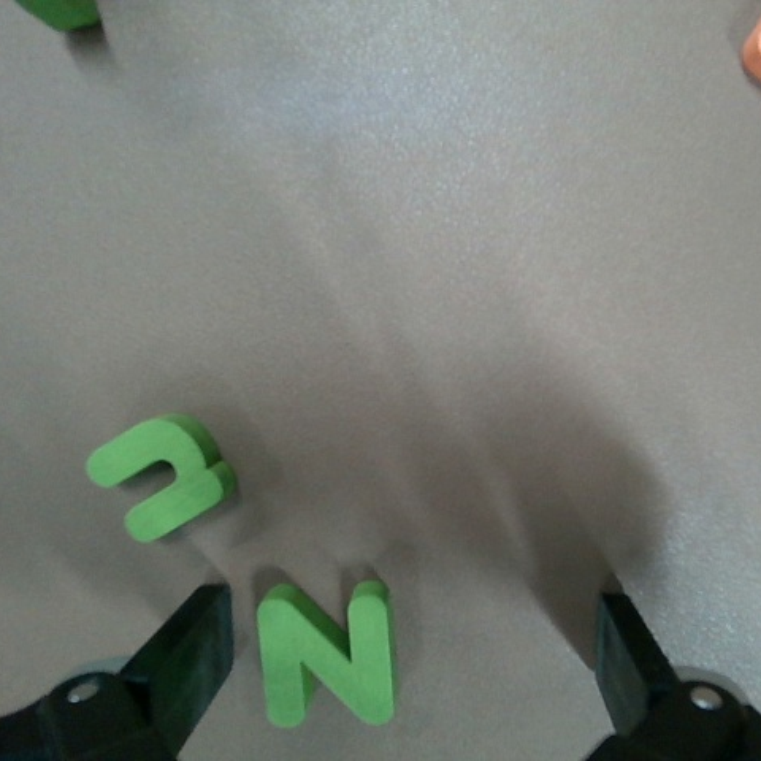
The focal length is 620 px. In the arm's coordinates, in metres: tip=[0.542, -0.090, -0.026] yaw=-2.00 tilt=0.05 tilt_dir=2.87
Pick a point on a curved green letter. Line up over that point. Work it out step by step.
Curved green letter: at (189, 466)
Where the gripper would land: (418, 619)
Offset right in the picture ≈ -0.047 m
Offset up in the picture ≈ 0.050 m
Picture right, in the arm's axes = (cos(yaw), sin(yaw)) = (cos(-2.00), sin(-2.00)) = (-0.416, -0.909)
Picture up, in the arm's axes = (-sin(yaw), cos(yaw)) = (0.909, -0.416)
Move = offset right * picture right + offset up * picture up = -0.047 * (-0.416, -0.909) + 0.050 * (0.909, -0.416) = (0.065, 0.022) m
Target = tip + move = (0.542, -0.090) + (0.065, 0.022) = (0.607, -0.068) m
Distance to move = sqrt(0.065^2 + 0.022^2) = 0.069 m
Lined up before moving (within 0.02 m)? 0.069 >= 0.02, so no
